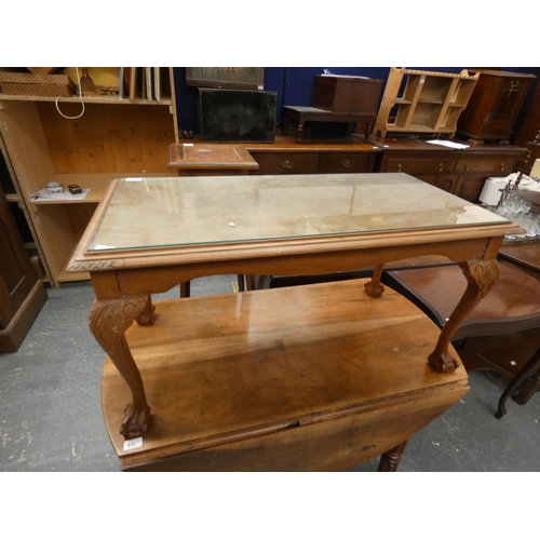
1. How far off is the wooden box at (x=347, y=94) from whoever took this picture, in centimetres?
Its depth is about 220.6 centimetres.
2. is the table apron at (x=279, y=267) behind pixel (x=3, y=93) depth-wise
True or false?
false
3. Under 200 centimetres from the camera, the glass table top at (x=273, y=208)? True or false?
true
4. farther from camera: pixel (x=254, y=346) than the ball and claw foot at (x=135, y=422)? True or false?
true
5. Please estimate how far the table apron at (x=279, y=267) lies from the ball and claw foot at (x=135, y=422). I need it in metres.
0.455 metres
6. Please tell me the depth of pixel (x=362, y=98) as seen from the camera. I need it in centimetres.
About 223.4 centimetres from the camera.
